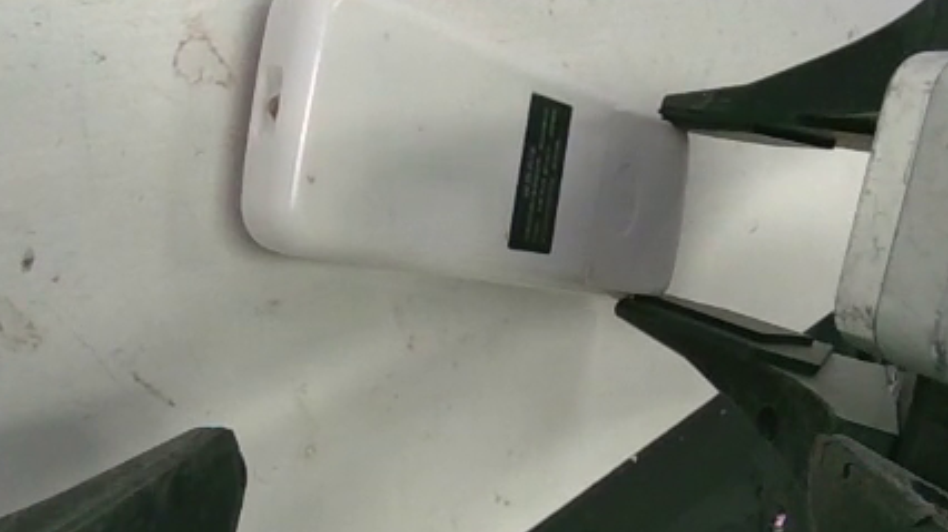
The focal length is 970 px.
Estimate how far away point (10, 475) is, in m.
0.168
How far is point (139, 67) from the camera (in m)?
0.172
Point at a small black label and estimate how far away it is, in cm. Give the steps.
Position in the image: (544, 143)
Edge pixels: (529, 249), (553, 100)
Apparent size = √((553 - 529)² + (249 - 100)²) = 151 px
Physical size ≈ 3.6 cm
Distance from the camera = focal length · physical size / apparent size = 970 · 3.6 / 151 = 23.1 cm
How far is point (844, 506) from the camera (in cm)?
13.2
